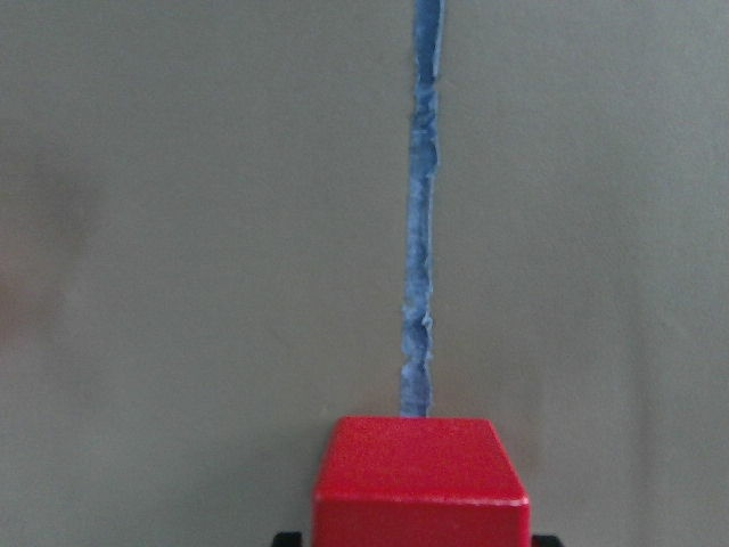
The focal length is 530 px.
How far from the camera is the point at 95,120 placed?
0.170 meters

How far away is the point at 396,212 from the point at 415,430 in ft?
0.219

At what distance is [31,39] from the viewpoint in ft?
0.554

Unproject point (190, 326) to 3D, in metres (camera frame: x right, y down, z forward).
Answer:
(-0.058, 0.018, 0.173)

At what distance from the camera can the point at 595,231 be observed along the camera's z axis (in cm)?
16.2

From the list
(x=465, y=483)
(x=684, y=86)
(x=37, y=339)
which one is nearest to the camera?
(x=465, y=483)

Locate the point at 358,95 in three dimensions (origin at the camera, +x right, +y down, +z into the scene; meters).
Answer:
(-0.002, -0.055, 0.163)

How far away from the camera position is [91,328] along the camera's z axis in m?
0.176

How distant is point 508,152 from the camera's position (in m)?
0.161

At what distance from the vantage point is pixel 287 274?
0.556ft

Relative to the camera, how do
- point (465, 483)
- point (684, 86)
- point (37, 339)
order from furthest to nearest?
point (37, 339)
point (684, 86)
point (465, 483)

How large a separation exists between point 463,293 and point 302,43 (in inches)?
3.63

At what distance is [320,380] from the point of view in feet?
0.563

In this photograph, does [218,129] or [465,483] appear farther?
[218,129]

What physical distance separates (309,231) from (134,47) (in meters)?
0.080

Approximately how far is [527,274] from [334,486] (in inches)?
3.39

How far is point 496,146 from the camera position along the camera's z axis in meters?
0.161

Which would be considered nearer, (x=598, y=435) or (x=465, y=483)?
(x=465, y=483)

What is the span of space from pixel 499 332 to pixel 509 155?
55 mm

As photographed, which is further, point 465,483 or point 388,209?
point 388,209

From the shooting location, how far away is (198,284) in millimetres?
172

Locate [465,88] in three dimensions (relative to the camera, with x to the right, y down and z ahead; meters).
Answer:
(0.030, -0.056, 0.161)

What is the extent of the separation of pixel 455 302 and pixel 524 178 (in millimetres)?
44
